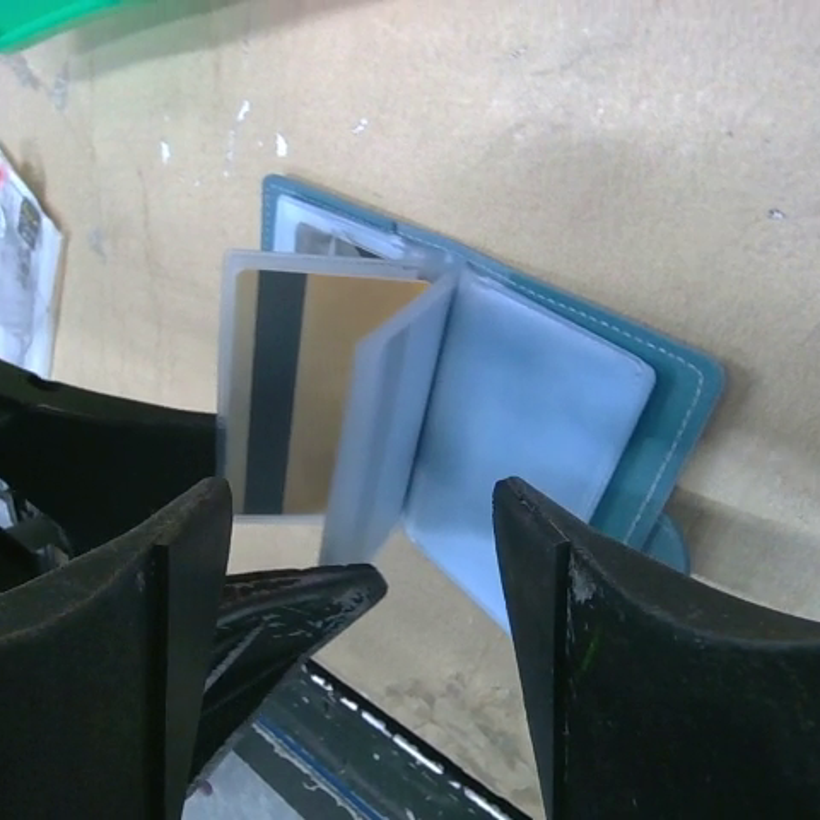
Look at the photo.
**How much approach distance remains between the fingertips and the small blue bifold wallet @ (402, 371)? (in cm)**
The along-axis distance from the fingertips to the small blue bifold wallet @ (402, 371) works out to 4.0 centimeters.

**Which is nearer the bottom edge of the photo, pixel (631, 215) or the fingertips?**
The fingertips are closer to the bottom edge than pixel (631, 215).

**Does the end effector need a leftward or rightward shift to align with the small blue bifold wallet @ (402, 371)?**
The small blue bifold wallet @ (402, 371) lies to the gripper's right.

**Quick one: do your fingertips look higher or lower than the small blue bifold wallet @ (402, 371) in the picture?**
The fingertips are lower in the picture.

